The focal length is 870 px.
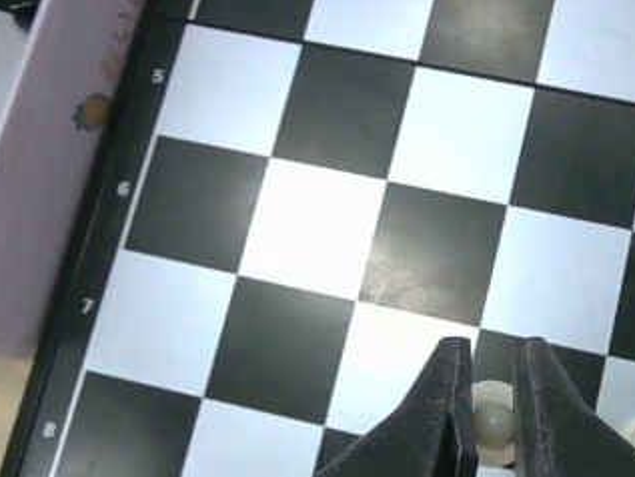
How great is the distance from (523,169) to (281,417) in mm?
86

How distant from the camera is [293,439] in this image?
21.5cm

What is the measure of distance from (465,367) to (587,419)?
0.028m

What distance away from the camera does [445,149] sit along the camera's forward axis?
221mm

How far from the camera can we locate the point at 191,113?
241 mm

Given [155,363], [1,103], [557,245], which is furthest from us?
[1,103]

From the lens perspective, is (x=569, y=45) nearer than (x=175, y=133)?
Yes

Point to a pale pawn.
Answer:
[493,415]

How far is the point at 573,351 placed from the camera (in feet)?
0.662

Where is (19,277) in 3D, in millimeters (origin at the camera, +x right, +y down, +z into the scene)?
(-70, 10, 230)

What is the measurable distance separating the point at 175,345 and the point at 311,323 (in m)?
0.035

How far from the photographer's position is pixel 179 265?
0.233 meters

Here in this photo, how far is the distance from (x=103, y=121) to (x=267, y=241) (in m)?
0.056

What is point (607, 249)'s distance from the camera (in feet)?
0.672

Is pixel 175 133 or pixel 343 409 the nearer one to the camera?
pixel 343 409

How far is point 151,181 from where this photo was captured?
24.0 cm

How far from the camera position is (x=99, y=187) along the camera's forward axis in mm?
244

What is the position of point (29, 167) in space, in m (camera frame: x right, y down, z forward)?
(-0.066, -0.017, 0.224)
